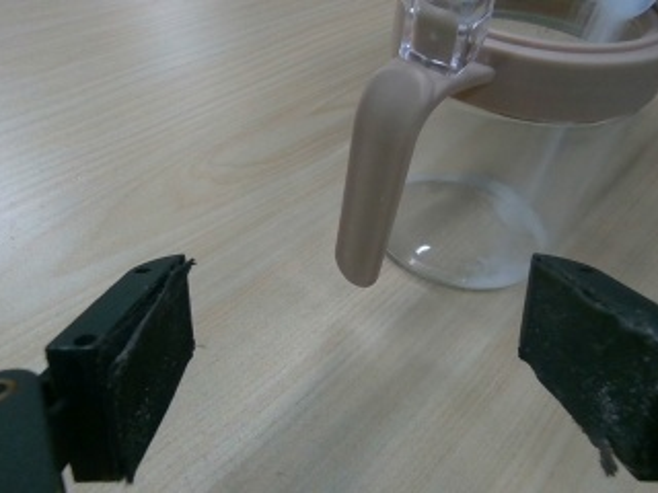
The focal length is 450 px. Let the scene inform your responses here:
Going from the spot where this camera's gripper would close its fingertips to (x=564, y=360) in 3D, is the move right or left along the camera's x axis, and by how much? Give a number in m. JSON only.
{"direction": "right", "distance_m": 0.034}

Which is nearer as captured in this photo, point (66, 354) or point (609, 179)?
point (66, 354)

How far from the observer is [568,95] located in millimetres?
109

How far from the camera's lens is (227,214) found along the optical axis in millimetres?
194

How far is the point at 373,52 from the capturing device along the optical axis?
12.52 inches

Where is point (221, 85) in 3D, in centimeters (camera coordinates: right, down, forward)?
(-6.7, -10.0, 27.3)

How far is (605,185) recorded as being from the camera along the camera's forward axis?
22.4 centimetres

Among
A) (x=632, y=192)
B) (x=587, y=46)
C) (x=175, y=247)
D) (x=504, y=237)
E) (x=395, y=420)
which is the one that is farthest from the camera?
(x=632, y=192)

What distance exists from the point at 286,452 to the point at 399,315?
6.2cm

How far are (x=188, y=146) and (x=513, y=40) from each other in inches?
6.56

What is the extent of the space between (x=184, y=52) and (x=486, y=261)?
0.827ft

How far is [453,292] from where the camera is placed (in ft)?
0.565

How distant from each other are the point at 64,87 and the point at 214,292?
0.618 feet

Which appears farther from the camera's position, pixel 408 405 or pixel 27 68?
pixel 27 68

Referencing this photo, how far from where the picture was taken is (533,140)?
0.129m

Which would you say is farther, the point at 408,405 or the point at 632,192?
the point at 632,192

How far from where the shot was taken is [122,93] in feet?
0.853

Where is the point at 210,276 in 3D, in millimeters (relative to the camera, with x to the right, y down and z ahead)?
(-46, 11, 170)

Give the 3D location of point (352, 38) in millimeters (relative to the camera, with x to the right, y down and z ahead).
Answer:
(18, -157, 333)

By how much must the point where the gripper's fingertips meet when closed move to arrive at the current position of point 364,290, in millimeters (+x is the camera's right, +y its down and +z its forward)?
(6, 10, 58)

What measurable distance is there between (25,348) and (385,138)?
0.135m

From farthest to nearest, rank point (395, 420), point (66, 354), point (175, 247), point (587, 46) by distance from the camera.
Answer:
point (175, 247), point (395, 420), point (587, 46), point (66, 354)

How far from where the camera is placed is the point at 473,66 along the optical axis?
0.108m

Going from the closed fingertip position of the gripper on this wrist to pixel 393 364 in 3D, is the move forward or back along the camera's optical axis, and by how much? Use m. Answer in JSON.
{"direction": "forward", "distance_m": 0.037}

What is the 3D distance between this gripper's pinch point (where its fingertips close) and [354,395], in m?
0.050

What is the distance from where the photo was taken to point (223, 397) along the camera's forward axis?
0.138 metres

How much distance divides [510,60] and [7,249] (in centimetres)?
18.9
